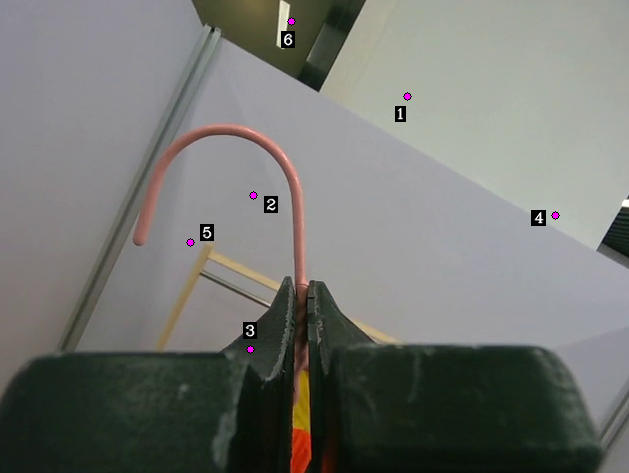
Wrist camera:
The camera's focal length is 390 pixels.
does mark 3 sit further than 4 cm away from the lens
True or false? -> True.
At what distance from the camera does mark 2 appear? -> Roughly 77.4 cm.
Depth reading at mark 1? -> Roughly 93.5 cm.
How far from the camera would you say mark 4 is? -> Roughly 100.3 cm.
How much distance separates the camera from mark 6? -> Roughly 222.1 cm.
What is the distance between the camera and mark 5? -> Roughly 78.3 cm.
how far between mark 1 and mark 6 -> Roughly 160.7 cm.
